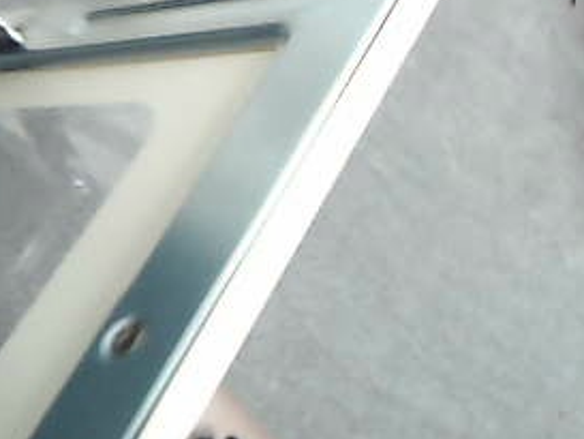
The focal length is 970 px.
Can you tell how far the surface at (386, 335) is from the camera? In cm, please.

Estimated at 31.5 cm.

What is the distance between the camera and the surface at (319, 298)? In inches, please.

Roughly 12.3 in from the viewpoint.

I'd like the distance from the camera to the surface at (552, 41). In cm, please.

That's 38.9 cm.

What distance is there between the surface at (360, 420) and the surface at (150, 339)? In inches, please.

The distance is about 7.3 in.

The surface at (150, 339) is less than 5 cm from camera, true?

Nope

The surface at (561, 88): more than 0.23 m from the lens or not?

Yep

